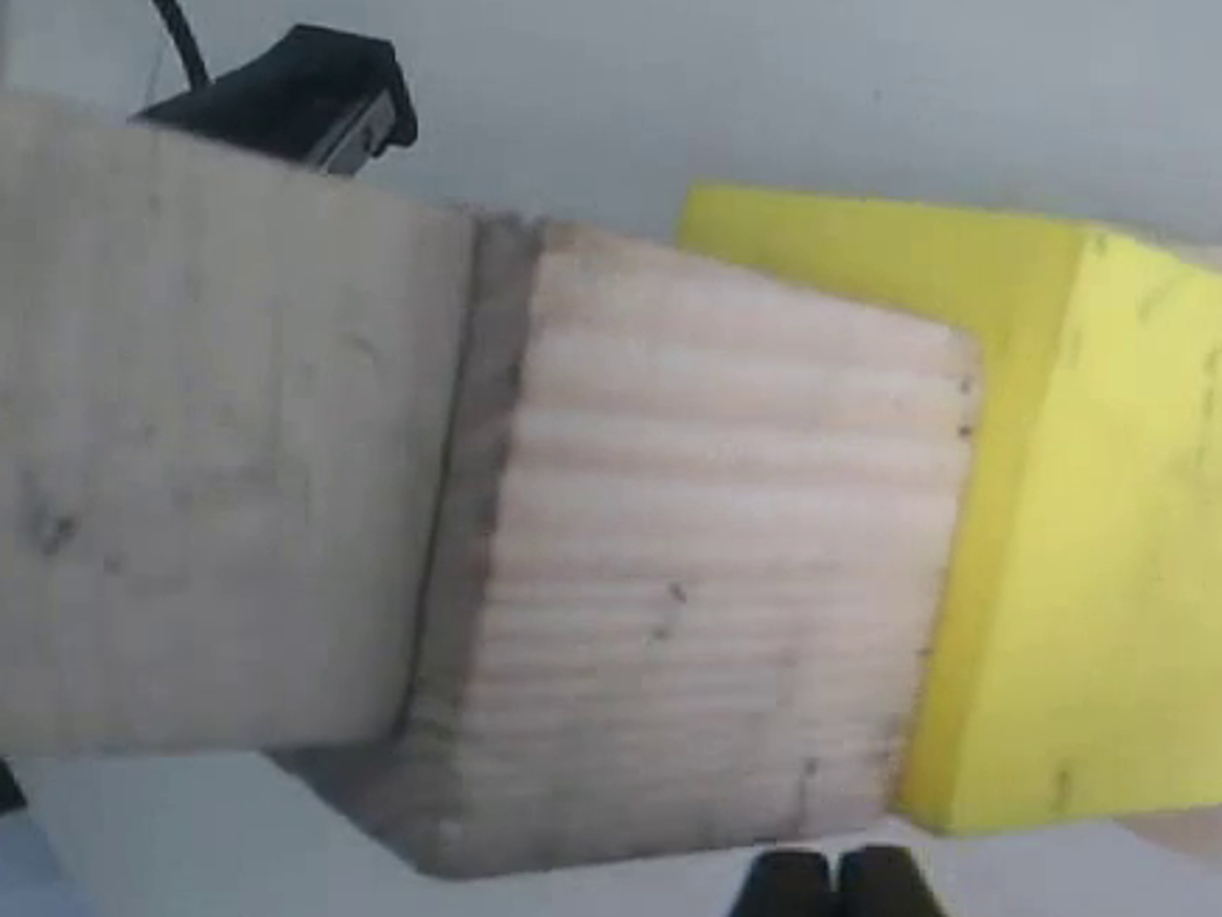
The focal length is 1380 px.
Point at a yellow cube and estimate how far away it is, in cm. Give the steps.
Pixel: (1167, 405)
Opposite edges: (971, 831), (1031, 217)
Span in pixels = sqrt((1031 - 971)**2 + (831 - 217)**2) = 617 px
Physical span ~ 5.9 cm
Distance = focal length * physical span / span in pixels = 1380 * 5.9 / 617 = 13.2 cm
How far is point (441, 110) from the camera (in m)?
0.493
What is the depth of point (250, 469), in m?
0.092
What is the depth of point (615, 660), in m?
0.107
